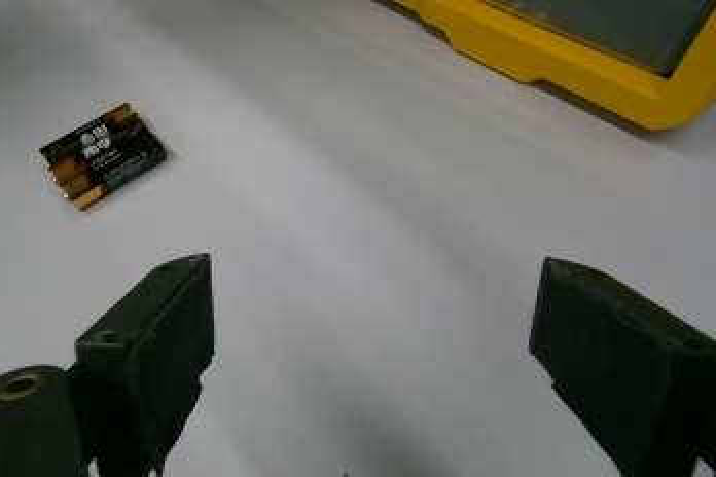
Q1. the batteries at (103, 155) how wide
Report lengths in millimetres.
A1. 49 millimetres.

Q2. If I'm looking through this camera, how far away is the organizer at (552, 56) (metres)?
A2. 0.220 metres.

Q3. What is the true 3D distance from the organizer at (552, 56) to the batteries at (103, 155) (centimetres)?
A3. 22.5 centimetres.

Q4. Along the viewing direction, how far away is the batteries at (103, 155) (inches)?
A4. 8.5 inches.

